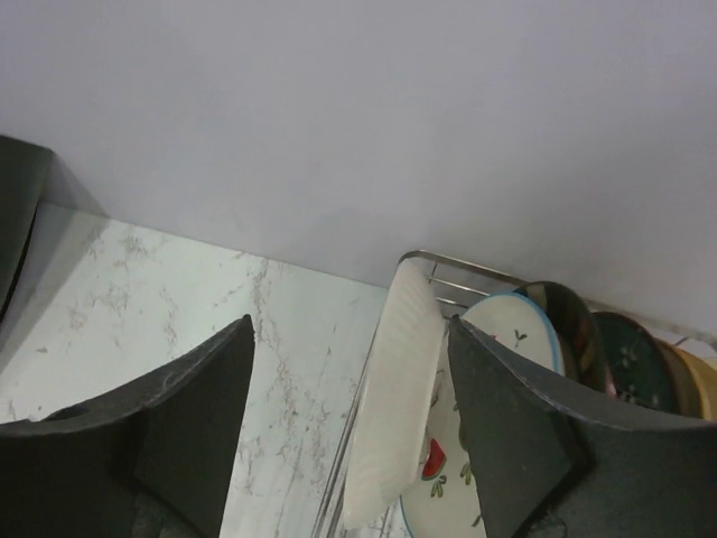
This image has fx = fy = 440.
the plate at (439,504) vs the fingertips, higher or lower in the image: lower
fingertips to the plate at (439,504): 0.265 m
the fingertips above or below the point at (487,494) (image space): above
